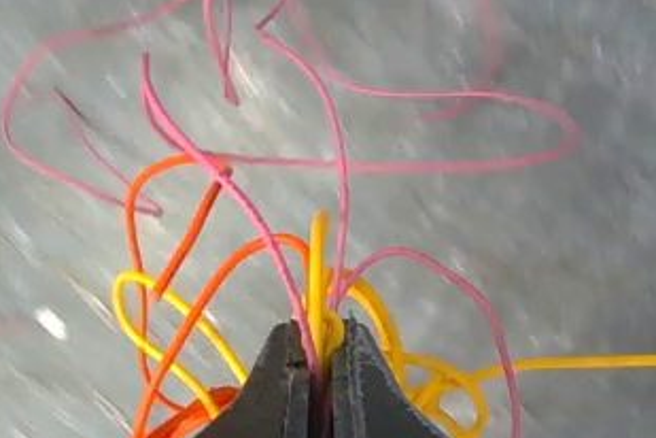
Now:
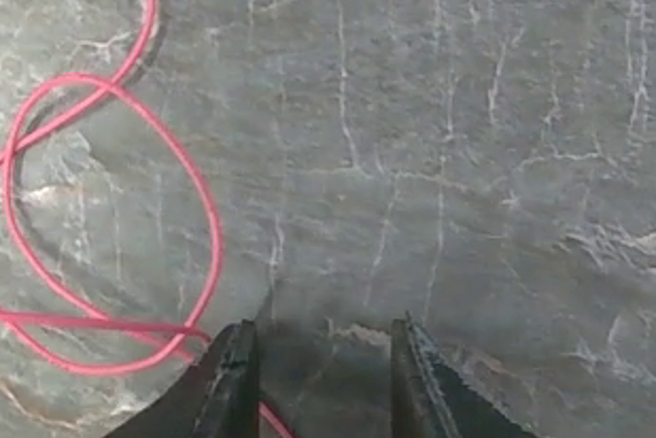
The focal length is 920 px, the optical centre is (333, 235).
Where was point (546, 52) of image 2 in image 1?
out of view
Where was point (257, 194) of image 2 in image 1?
out of view
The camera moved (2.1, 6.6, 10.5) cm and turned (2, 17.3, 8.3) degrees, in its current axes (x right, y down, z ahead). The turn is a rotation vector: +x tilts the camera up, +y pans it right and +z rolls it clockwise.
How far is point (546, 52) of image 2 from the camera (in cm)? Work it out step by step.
In image 1: out of view, so can't triangulate
Estimated depth ≈ 15.3 cm
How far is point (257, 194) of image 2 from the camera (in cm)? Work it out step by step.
In image 1: out of view, so can't triangulate
Estimated depth ≈ 15.3 cm
